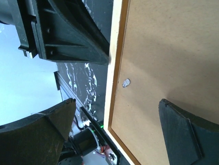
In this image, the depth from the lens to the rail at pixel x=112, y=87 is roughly 23cm.
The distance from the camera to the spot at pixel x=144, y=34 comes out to 15cm.
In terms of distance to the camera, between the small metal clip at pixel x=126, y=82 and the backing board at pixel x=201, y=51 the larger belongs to the small metal clip.
